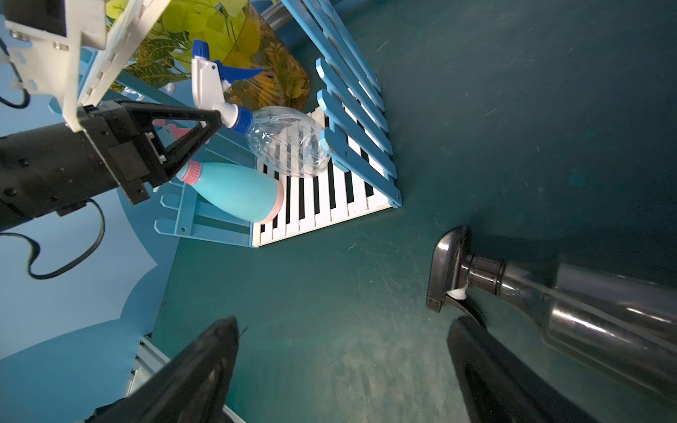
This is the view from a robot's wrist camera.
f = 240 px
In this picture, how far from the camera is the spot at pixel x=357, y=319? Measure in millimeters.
I'd say 306 millimeters.
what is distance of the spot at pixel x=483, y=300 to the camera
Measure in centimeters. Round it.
Close to 24 centimeters.
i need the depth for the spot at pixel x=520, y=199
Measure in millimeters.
The camera is 245 millimeters from the spot at pixel x=520, y=199.
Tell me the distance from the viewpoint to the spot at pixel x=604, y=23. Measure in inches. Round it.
Roughly 10 inches.
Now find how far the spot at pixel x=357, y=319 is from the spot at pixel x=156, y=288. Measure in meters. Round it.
0.62 meters or so.
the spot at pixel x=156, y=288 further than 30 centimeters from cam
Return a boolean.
True
